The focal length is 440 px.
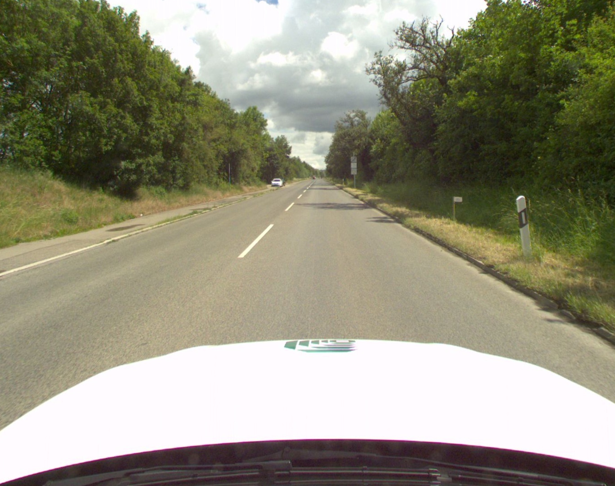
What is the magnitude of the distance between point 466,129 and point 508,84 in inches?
96.6

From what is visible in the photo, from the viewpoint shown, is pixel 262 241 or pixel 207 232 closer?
pixel 262 241

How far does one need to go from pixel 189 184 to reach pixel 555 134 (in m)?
26.1

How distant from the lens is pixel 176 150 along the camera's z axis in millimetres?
30779

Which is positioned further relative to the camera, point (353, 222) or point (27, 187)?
point (27, 187)

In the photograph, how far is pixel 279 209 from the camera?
2023cm

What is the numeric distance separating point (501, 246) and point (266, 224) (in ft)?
25.5

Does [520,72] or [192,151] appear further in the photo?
[192,151]

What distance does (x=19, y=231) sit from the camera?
12.6 meters

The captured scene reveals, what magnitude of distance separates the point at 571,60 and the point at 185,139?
2428cm

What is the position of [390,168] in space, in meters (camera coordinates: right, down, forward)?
(8.12, -7.28, 42.15)

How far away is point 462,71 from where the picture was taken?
57.1ft

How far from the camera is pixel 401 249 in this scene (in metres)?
9.10

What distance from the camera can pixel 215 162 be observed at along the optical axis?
40224mm

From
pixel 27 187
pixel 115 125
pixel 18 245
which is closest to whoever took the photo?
pixel 18 245

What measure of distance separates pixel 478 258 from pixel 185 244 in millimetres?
6683

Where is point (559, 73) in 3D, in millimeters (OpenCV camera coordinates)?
(7767, -5123, 12718)

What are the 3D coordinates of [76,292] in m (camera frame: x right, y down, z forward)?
(-3.32, 0.66, 6.51)

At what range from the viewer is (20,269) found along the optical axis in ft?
28.8

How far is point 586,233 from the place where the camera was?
27.5 ft

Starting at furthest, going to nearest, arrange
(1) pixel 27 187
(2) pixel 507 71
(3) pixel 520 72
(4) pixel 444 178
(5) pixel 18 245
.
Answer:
(4) pixel 444 178, (1) pixel 27 187, (2) pixel 507 71, (3) pixel 520 72, (5) pixel 18 245

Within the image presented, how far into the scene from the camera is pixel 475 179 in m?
19.5

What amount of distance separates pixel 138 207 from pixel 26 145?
17.0ft
